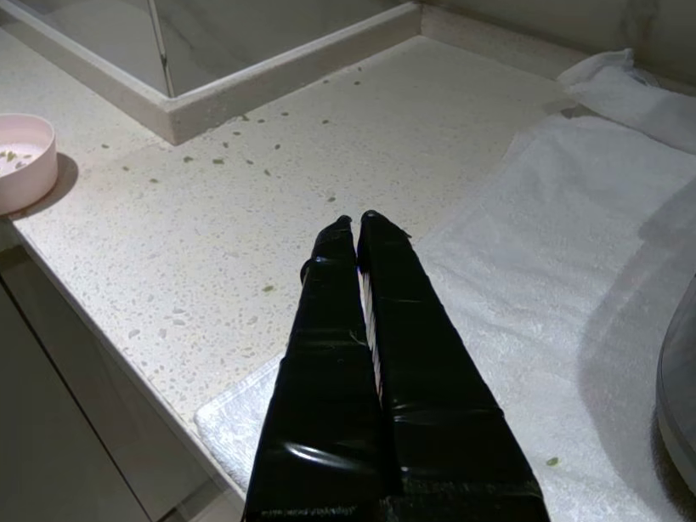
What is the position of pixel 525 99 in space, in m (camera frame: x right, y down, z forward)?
(0.196, -0.179, 0.619)

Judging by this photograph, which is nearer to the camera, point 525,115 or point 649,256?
point 649,256

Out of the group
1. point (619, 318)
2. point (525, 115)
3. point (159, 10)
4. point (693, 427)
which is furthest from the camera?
point (525, 115)

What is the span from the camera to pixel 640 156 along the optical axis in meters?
0.51

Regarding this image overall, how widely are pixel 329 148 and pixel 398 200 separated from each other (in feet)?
0.34

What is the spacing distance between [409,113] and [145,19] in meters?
0.28

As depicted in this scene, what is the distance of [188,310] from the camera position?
39.7 cm

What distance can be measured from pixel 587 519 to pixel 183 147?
1.515 feet

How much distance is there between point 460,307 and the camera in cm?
39.5

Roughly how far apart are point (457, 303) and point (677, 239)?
194mm

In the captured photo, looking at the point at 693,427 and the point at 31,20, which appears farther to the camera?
the point at 31,20

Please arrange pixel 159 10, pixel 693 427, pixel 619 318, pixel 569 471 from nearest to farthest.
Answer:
pixel 693 427
pixel 569 471
pixel 619 318
pixel 159 10

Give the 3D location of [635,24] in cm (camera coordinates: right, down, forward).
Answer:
(29.9, -24.7, 58.5)

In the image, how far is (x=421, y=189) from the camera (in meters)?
0.50

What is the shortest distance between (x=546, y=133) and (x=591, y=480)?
1.109ft

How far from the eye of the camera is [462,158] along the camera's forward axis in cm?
53.6

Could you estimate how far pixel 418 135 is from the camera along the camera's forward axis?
56.8cm

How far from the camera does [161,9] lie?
486 mm

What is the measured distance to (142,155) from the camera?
21.16 inches

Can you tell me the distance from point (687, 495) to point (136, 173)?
0.49 metres

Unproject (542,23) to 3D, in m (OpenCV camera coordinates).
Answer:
(0.227, -0.278, 0.653)

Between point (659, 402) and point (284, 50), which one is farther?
point (284, 50)

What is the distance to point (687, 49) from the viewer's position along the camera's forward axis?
0.57 metres
